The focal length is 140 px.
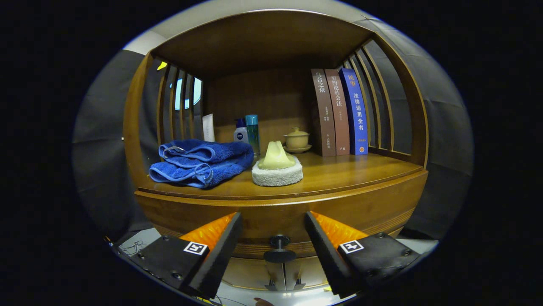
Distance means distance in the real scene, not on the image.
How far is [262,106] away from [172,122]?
310 mm

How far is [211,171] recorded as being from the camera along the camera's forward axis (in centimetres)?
17.6

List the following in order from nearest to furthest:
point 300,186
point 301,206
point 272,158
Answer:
point 301,206 < point 300,186 < point 272,158

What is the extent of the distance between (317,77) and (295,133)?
0.194 meters

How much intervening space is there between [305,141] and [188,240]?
0.380 metres

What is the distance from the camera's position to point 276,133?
483 millimetres

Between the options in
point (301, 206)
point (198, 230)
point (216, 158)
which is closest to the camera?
point (198, 230)

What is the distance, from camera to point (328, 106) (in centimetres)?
30.0

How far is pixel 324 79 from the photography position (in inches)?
11.12

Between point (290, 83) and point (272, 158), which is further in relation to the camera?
point (290, 83)

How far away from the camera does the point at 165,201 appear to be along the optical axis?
0.137m

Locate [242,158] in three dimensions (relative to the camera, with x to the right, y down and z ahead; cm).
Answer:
(-6.7, -0.1, 28.5)

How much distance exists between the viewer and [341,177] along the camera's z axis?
17.7 cm

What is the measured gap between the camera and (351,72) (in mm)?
255

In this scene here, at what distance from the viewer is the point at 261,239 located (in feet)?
0.452

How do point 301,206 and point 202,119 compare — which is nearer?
point 301,206

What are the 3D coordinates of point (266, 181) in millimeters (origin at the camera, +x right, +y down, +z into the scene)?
(-11, 34, 175)

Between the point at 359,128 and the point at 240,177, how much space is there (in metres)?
0.299

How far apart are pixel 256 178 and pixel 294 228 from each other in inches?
3.53

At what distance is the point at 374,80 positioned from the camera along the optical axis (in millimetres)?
222

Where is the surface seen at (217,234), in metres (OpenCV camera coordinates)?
(-0.047, 0.072, 0.091)

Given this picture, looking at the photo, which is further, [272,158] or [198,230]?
[272,158]

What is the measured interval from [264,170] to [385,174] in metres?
0.180
